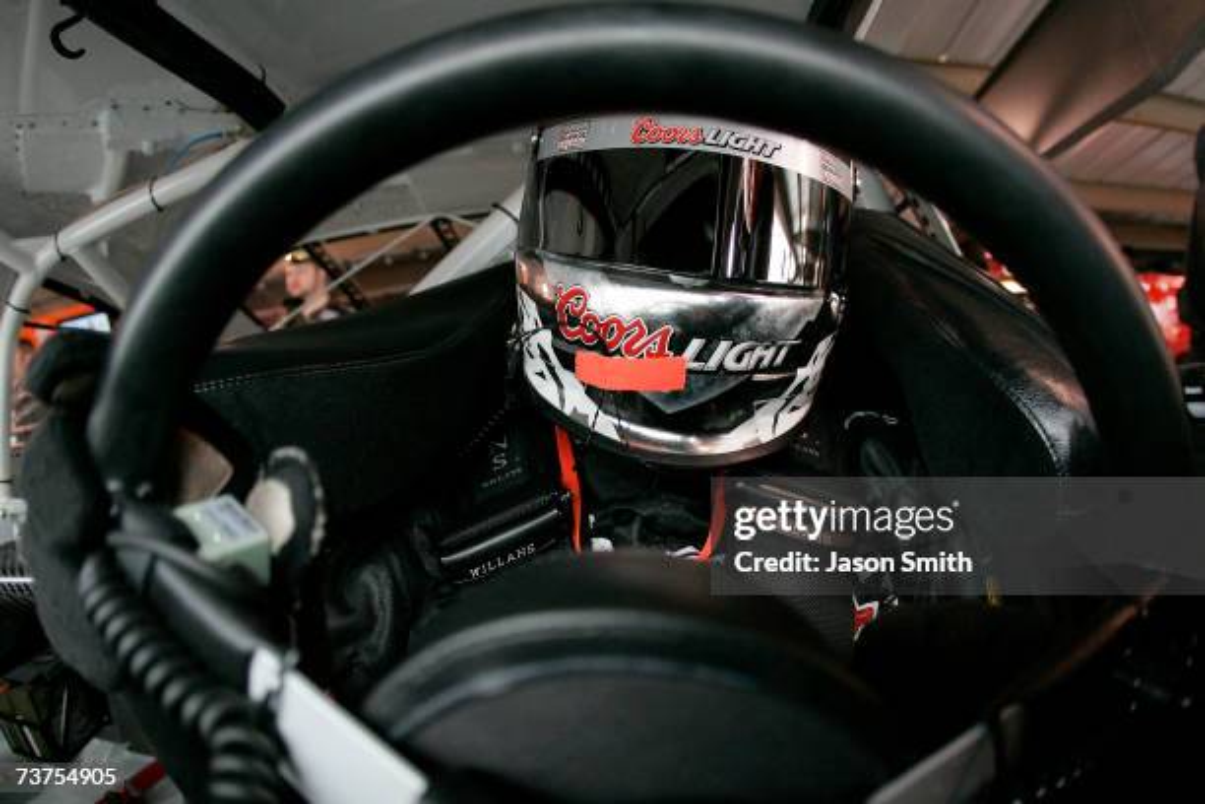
Query: Find the depth of the surface at (x=694, y=635). (in cm)
Result: 25.3
Query: Checking: how far is the racing helmet at (x=678, y=284) from my camera right now (cm)?
Result: 61.0
Query: Where along the depth axis is the surface at (x=686, y=229), counting from the camera (cm)?
Result: 66.1
Query: distance camera the surface at (x=442, y=544)
(in cm)
Result: 63.4
Query: need distance the surface at (x=694, y=635) to the racing helmet at (x=678, y=284)
(in cm)
Result: 38.9
Query: what depth is the surface at (x=627, y=503) at
(in cm)
Result: 67.4
